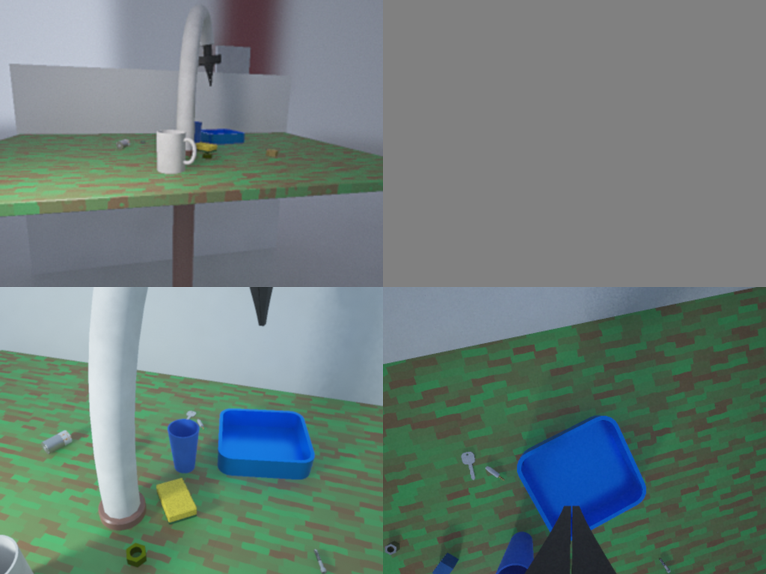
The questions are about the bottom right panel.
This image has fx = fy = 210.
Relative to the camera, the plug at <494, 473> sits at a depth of 16 inches.
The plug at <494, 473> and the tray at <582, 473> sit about 7 inches from each other.
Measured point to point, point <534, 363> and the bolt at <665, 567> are 21 inches apart.
